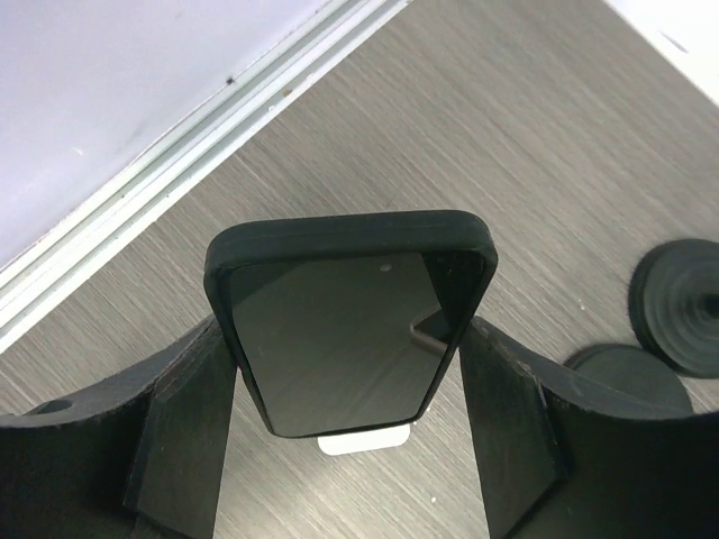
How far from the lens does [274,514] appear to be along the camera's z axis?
11.99 inches

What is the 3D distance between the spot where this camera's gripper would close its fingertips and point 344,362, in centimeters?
1.3

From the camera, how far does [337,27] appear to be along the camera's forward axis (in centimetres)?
38.6

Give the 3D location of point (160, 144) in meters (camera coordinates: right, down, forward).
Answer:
(-0.170, -0.109, 0.372)

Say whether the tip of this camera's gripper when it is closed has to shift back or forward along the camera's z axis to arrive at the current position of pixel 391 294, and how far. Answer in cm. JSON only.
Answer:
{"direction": "back", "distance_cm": 3.0}

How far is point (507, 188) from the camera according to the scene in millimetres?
357

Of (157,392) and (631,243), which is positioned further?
(631,243)

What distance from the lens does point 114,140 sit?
0.343m

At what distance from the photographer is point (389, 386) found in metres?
0.171

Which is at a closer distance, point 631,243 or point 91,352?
point 91,352

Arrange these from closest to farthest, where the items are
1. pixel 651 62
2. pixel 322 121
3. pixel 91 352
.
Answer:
pixel 91 352
pixel 322 121
pixel 651 62

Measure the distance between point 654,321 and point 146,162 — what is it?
428 millimetres

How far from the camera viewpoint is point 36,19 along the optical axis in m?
0.231

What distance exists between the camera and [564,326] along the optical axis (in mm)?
344

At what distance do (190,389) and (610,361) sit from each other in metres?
0.322

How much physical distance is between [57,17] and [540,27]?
0.364 meters

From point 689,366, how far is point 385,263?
33.9cm

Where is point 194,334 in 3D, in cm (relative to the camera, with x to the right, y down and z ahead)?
(-4.6, 1.7, 12.2)

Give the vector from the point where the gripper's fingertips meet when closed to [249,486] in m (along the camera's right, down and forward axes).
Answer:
(-0.074, 0.132, 0.157)

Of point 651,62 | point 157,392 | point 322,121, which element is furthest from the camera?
point 651,62

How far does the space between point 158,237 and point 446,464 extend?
0.886ft

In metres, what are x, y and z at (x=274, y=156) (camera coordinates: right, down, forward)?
(-0.067, -0.090, 0.345)

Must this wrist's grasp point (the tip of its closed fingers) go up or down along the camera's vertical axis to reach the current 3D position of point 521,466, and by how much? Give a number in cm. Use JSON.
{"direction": "down", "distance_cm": 2.3}

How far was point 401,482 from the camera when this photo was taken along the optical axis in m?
0.315

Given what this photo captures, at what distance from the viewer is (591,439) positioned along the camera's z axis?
0.065 meters

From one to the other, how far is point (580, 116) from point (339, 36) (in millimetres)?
218
